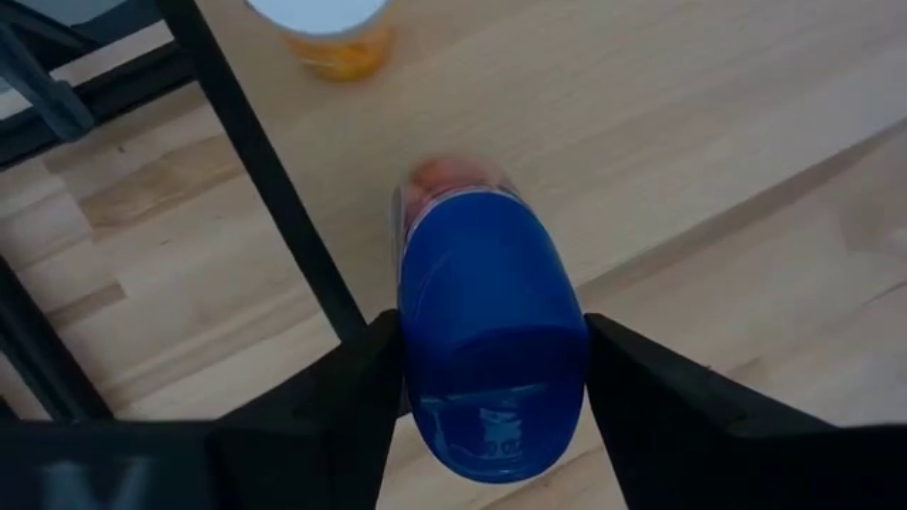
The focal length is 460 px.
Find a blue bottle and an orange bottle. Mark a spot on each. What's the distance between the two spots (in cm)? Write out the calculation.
Blue bottle: at (489, 340), depth ≈ 8.8 cm
Orange bottle: at (336, 27), depth ≈ 11.3 cm
Offset in the image plane ≈ 8.2 cm
Depth offset = 11.3 - 8.8 = 2.5 cm
Straight-line distance = √(offset in the image plane² + depth offset²) = √(8.2² + 2.5²) = 8.6 cm
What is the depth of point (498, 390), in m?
0.093
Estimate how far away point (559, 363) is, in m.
0.093
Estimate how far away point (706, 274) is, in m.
0.369
